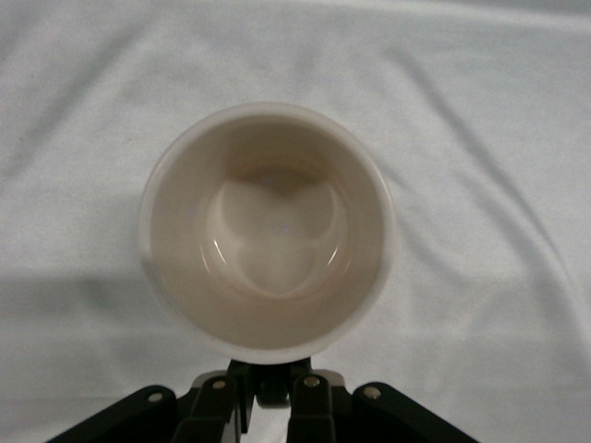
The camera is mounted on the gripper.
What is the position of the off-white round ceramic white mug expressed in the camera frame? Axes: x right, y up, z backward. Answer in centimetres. (-1.7, 0.7, -20.6)
